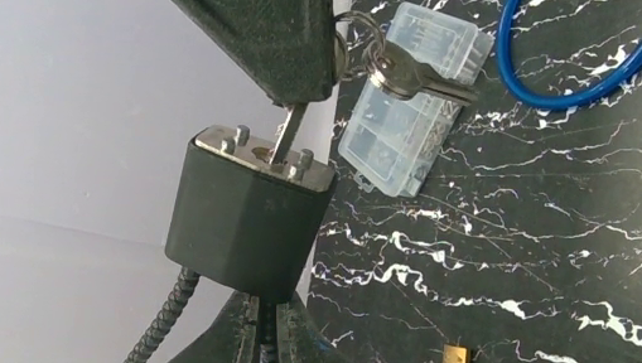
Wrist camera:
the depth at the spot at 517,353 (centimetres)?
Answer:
Roughly 50.2 cm from the viewpoint.
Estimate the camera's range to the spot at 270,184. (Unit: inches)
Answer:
Its depth is about 4.6 in.
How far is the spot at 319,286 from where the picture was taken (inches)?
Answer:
The depth is 31.1 in.
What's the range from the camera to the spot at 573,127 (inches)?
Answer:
It's 20.0 in away.
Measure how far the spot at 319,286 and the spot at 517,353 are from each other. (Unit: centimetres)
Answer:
~34.1 cm
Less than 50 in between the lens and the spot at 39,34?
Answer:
yes
